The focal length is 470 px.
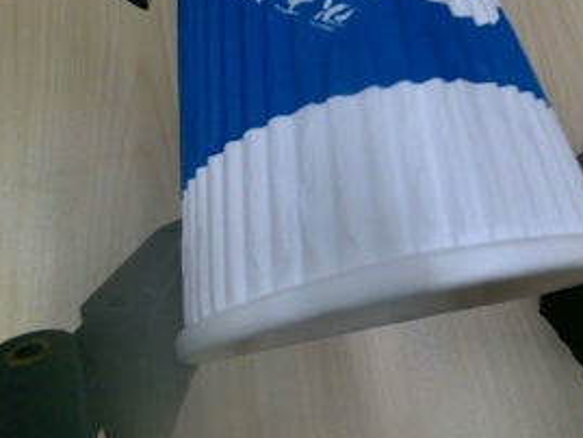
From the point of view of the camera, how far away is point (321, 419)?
0.171 m

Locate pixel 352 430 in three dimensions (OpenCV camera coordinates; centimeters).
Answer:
(2.2, 7.7, 16.9)

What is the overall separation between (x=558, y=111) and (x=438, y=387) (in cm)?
14.3

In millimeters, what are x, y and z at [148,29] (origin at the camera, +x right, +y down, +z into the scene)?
(-68, -91, 231)

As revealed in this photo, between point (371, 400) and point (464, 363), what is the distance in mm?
39

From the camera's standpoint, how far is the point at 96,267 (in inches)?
7.56

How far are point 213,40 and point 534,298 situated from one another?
0.560ft

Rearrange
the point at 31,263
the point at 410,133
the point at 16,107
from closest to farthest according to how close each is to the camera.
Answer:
the point at 410,133 → the point at 31,263 → the point at 16,107

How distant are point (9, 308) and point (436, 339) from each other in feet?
0.535

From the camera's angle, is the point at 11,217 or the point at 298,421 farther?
the point at 11,217

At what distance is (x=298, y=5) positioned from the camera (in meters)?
0.061

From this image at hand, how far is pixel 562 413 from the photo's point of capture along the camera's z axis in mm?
169

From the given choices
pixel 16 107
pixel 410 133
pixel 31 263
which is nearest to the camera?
pixel 410 133

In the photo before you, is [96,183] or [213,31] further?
[96,183]

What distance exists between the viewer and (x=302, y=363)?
17.8 centimetres

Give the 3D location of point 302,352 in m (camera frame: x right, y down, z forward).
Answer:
(0.005, 0.051, 0.179)

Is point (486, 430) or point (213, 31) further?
point (486, 430)

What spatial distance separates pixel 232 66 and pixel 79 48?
0.198m

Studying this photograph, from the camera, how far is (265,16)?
0.062 m

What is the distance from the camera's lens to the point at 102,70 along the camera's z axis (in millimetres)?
224

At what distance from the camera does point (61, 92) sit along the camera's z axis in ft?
0.722

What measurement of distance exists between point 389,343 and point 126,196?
0.122 meters

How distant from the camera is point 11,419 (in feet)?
0.163
